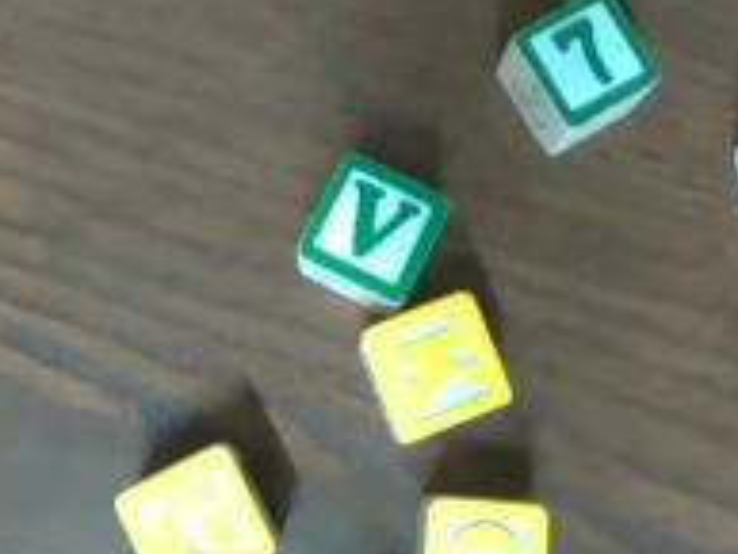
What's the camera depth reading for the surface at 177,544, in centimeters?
Approx. 30 cm
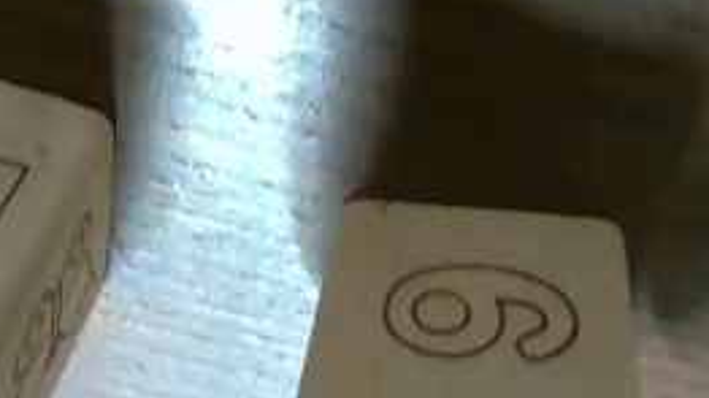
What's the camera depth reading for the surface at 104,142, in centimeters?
Approx. 9 cm
